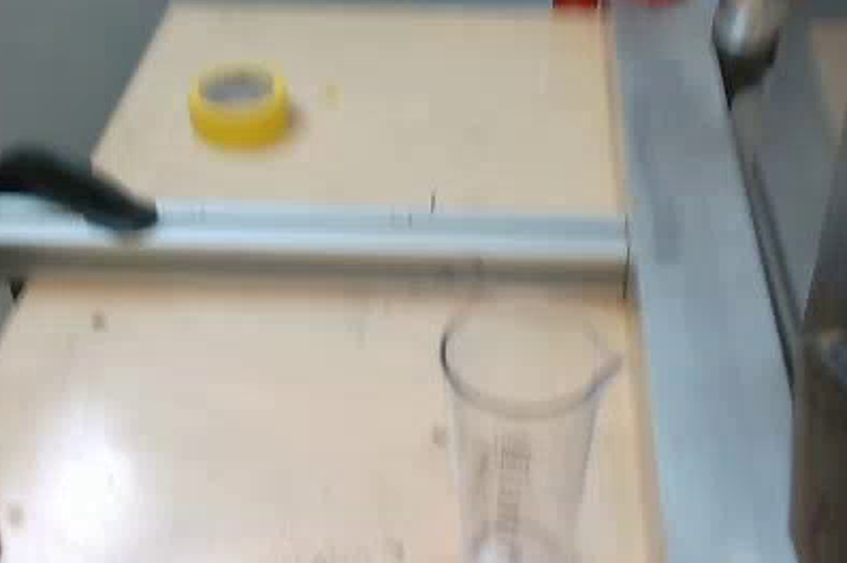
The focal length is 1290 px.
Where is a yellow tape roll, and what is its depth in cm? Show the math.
Location: (242, 111)
Edge pixels: (190, 106), (289, 106)
Span in pixels = 289 - 190 = 99 px
Real span ≈ 5.3 cm
Depth = focal length · real span / span in pixels = 1290 · 5.3 / 99 = 69.1 cm
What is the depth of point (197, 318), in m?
0.592
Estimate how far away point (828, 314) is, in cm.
48.7
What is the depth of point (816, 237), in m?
0.474
